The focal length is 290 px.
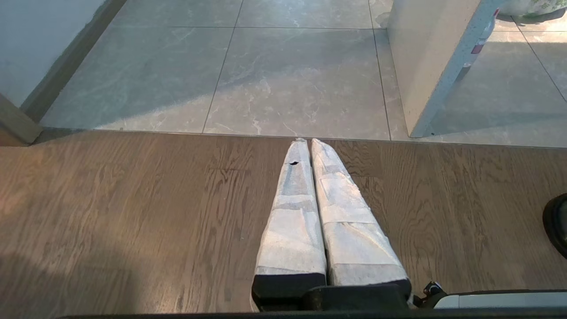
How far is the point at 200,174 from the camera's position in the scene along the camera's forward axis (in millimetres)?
868

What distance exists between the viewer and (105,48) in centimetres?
123.6

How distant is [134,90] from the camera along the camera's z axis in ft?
3.56

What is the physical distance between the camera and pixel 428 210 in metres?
0.78

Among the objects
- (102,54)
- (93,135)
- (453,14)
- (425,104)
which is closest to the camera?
(453,14)

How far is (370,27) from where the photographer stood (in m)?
1.26

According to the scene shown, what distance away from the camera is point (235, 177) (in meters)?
0.86

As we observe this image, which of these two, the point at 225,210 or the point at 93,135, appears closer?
the point at 225,210

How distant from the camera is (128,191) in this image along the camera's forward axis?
33.23 inches

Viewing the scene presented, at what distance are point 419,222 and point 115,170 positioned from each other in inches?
35.18

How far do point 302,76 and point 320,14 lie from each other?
43.9cm

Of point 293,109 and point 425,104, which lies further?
point 293,109

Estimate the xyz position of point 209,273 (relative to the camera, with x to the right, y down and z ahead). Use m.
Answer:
(-0.178, 0.266, 0.710)

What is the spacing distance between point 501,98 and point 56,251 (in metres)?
1.45

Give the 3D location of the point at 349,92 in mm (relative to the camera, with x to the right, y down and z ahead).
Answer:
(244, -264, 1043)

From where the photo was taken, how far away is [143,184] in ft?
2.80

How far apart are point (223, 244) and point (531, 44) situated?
4.625 feet

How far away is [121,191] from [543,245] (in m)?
1.14

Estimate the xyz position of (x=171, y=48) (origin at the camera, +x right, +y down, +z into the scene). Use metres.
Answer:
(-0.472, -0.497, 1.224)

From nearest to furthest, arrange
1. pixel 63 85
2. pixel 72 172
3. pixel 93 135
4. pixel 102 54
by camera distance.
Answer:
pixel 72 172 < pixel 93 135 < pixel 63 85 < pixel 102 54

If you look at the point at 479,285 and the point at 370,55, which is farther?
the point at 370,55

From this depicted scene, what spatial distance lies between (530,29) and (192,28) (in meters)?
1.46

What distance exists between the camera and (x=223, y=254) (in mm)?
736
